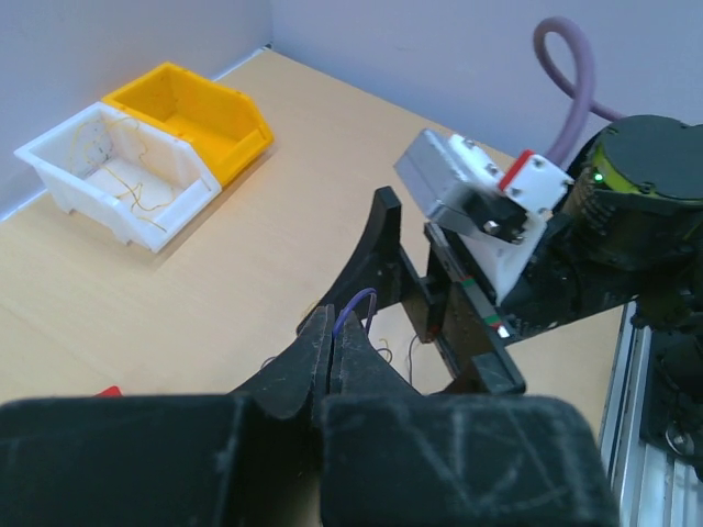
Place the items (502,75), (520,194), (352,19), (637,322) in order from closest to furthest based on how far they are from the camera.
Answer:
(520,194) → (637,322) → (502,75) → (352,19)

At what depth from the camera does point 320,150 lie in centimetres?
64.5

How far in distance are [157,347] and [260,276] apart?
13.4cm

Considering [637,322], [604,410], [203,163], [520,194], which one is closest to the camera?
[520,194]

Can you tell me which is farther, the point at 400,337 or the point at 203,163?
the point at 203,163

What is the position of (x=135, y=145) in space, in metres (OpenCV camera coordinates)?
(-0.278, -0.157, 0.540)

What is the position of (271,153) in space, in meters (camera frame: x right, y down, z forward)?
(-0.121, -0.171, 0.629)

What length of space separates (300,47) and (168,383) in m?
0.65

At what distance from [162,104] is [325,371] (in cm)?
64.0

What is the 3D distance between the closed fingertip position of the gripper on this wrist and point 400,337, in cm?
34.3

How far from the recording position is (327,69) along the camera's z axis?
2.601ft

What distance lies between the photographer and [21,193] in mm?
516

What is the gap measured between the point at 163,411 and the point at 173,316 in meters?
0.47

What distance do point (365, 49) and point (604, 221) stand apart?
2.120 ft

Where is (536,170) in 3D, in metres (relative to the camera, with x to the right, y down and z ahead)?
(0.066, -0.036, 0.156)

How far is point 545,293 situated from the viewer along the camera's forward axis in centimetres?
23.2

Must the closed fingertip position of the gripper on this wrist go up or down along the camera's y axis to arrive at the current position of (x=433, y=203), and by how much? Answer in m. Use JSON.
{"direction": "up", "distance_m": 0.043}

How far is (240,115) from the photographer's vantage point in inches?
23.36

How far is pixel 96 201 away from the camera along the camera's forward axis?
453mm

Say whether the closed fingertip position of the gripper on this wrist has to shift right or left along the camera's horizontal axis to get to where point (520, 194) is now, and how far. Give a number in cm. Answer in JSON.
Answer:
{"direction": "right", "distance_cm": 6.8}

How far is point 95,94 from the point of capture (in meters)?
0.54

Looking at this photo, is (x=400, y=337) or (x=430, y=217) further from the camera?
(x=400, y=337)

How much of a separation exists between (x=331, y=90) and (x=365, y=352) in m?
0.72

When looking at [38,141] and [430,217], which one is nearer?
[430,217]

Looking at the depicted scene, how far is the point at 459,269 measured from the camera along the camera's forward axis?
0.22m

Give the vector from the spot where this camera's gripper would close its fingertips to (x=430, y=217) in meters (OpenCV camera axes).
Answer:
(0.037, -0.037, 0.026)

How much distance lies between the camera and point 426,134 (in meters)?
0.18
